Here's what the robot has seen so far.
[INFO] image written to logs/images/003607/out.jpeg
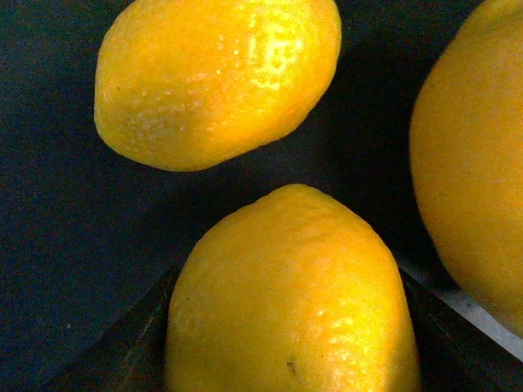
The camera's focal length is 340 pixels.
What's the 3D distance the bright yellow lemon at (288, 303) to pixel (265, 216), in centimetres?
2.2
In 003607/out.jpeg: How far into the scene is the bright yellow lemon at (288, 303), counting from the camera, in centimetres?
6.4
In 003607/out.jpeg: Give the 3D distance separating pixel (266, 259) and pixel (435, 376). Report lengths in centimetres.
4.8
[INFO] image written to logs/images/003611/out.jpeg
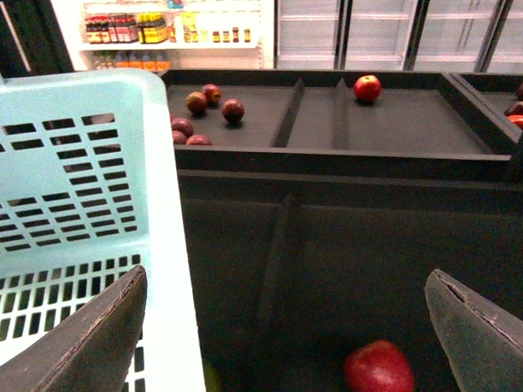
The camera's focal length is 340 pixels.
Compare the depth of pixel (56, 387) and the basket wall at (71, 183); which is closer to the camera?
pixel (56, 387)
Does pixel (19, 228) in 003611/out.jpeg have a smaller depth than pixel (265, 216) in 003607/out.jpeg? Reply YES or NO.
NO
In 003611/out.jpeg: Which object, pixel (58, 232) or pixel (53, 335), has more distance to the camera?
pixel (58, 232)
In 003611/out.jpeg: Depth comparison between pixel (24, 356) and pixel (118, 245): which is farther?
pixel (118, 245)
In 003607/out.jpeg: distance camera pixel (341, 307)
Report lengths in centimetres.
6.5
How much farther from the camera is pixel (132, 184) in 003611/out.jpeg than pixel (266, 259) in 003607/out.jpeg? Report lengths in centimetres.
25.5
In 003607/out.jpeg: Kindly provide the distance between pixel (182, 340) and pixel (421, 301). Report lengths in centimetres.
5.7
